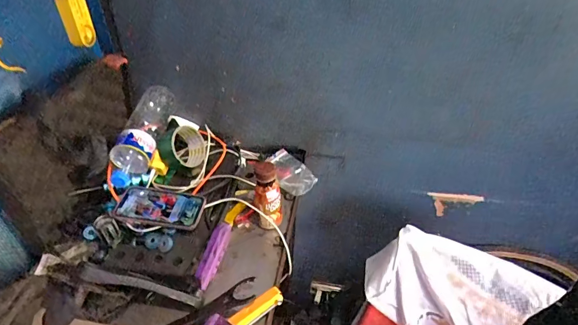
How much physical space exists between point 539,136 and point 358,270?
0.656m

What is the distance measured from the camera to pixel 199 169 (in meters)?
0.778

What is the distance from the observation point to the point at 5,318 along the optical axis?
1.813 feet

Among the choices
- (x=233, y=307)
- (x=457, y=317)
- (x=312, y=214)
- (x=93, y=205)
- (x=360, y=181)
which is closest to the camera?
(x=233, y=307)

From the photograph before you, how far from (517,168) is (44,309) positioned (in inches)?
37.66

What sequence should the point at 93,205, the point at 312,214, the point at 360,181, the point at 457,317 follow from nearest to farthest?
the point at 93,205 < the point at 457,317 < the point at 360,181 < the point at 312,214

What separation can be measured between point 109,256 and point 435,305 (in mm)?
674

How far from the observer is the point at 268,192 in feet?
2.329

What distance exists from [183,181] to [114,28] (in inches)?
13.81

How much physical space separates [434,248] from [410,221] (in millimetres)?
282

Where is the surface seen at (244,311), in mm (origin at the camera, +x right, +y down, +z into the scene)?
(-70, 234, 587)

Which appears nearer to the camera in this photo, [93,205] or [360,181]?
[93,205]

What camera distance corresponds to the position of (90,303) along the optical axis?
60.1cm

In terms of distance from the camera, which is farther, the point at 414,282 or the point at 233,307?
the point at 414,282

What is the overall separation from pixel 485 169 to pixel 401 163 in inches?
7.31

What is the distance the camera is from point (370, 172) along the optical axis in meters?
0.956

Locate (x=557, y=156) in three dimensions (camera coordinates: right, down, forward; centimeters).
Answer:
(58.4, -1.4, 81.3)

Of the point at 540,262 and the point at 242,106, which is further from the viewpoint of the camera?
the point at 540,262

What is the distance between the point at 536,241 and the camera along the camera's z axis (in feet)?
3.179

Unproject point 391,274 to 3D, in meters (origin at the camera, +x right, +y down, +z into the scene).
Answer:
(0.228, 0.249, 0.835)

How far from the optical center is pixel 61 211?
67.0 cm

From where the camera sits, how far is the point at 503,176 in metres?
0.872

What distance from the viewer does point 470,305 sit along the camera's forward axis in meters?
0.793
